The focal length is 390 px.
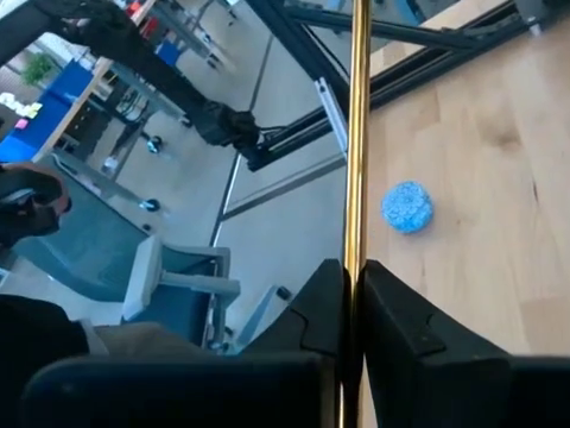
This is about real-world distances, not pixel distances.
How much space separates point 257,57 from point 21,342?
390.8 centimetres

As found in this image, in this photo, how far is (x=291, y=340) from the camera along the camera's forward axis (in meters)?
0.063

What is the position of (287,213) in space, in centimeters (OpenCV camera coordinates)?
(2.3, -0.4, 224.9)

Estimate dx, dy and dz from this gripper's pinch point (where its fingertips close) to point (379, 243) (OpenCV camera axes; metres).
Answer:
(0.112, 0.022, 0.415)

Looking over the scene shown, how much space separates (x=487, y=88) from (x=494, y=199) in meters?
0.199

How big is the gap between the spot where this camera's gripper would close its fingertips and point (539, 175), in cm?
40.9

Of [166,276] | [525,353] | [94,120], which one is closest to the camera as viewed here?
[525,353]

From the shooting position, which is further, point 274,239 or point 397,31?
point 274,239

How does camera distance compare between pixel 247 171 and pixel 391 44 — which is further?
pixel 247 171

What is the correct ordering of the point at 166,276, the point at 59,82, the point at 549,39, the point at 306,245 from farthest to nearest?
1. the point at 59,82
2. the point at 306,245
3. the point at 166,276
4. the point at 549,39

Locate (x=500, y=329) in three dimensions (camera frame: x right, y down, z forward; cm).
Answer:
(21.0, 11.3, 35.6)

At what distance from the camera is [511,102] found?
1.610 ft

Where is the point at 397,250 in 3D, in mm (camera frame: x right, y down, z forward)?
(148, 47, 494)

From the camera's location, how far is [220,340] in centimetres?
139.7

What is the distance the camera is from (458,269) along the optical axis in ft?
1.377

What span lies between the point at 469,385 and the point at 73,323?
2.931ft

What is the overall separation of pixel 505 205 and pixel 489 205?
17 mm

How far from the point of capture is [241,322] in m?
1.991

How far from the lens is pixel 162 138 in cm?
433.0

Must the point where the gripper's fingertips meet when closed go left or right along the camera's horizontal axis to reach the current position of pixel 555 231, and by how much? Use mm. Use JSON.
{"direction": "right", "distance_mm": 256}

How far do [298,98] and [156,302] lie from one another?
82.67 inches

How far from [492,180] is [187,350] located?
76.7 cm

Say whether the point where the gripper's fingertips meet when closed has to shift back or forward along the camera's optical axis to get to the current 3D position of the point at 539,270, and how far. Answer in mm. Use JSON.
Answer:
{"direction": "forward", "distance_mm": 251}

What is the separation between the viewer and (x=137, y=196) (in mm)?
3480

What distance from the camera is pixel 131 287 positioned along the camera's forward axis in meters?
1.095

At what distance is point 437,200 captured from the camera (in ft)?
1.611

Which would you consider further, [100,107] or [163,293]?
[100,107]
